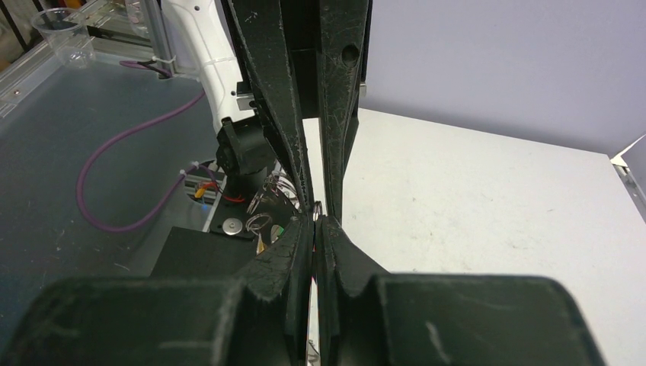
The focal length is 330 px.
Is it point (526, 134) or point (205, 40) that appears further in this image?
point (526, 134)

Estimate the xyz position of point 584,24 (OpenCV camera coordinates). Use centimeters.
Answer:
(44.8, -26.8, 55.4)

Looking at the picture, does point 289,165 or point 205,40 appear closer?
point 289,165

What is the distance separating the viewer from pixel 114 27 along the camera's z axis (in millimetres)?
795

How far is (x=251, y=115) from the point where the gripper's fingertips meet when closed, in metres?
0.330

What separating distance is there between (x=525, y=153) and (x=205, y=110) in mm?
680

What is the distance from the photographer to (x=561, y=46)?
58.7 cm

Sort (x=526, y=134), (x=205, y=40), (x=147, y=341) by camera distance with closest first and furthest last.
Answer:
(x=147, y=341)
(x=205, y=40)
(x=526, y=134)

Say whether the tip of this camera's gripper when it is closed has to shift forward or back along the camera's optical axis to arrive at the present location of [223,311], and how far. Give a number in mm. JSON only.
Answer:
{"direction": "back", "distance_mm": 113}

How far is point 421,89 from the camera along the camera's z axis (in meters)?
0.699

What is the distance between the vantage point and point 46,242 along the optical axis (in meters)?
0.457

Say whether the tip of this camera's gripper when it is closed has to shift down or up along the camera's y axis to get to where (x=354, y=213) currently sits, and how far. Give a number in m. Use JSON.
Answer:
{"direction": "down", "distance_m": 0.033}

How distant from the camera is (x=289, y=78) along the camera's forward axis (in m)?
0.145

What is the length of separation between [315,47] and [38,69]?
77.5 cm

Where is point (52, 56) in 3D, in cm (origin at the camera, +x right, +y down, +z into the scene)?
(-56.0, -26.4, 68.3)

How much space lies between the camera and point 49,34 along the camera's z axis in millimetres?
646

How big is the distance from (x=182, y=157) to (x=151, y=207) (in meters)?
0.110

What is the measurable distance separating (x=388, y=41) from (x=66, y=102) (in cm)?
62.8

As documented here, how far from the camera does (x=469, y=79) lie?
2.186ft

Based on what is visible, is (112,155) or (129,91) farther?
(129,91)

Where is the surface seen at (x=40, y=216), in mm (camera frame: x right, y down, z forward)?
(-412, 49, 480)

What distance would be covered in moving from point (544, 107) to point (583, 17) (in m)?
0.189

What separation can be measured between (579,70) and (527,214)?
291 mm

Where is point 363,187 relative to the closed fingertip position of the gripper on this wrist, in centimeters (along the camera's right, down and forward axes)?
(8.0, -1.0, 44.6)

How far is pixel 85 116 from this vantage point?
61.1 centimetres

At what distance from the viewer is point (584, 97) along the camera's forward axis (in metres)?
0.660

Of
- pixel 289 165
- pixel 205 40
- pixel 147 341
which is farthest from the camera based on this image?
pixel 205 40
